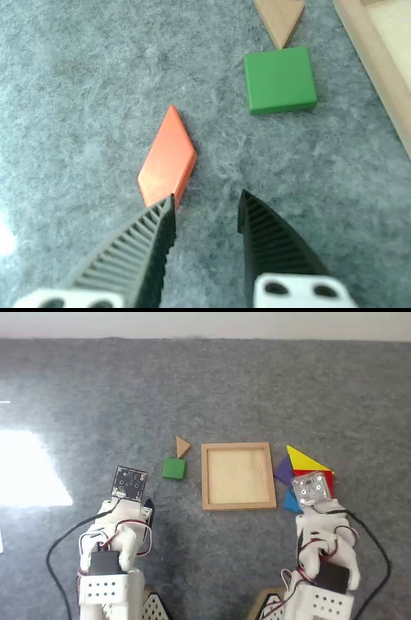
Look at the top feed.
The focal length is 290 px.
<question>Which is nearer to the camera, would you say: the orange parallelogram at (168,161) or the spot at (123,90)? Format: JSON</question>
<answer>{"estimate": "orange parallelogram at (168,161)"}</answer>
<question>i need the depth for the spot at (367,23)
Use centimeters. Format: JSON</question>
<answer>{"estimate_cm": 14.7}</answer>
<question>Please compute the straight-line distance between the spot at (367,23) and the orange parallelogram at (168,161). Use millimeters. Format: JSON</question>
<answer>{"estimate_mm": 122}</answer>
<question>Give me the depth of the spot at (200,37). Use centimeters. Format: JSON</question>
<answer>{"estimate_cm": 16.9}</answer>
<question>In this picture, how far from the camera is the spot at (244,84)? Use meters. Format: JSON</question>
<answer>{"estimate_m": 0.157}</answer>
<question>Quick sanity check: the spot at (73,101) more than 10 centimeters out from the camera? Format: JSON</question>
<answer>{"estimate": true}</answer>
